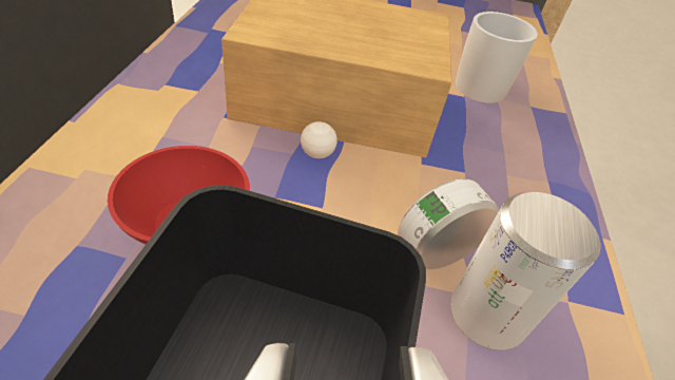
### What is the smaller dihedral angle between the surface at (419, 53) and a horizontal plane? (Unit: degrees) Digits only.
0

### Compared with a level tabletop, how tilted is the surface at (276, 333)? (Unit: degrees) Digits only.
0

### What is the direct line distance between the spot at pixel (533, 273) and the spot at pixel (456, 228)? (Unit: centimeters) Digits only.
8

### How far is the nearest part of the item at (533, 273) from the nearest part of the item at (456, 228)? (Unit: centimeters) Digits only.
2

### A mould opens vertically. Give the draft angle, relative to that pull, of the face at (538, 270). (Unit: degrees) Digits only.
0

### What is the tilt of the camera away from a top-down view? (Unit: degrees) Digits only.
45

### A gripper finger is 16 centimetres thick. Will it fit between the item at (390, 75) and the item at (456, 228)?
no

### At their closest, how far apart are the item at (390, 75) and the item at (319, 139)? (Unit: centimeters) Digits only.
1

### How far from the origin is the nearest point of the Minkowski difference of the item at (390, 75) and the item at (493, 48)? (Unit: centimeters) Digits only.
4

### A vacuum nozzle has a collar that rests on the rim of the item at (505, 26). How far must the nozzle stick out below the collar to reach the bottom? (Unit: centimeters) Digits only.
8

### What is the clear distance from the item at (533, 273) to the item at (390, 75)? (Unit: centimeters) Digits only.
17

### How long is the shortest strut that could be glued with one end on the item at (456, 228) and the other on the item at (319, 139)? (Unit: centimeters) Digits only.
13

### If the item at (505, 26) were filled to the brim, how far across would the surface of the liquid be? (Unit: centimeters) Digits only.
7

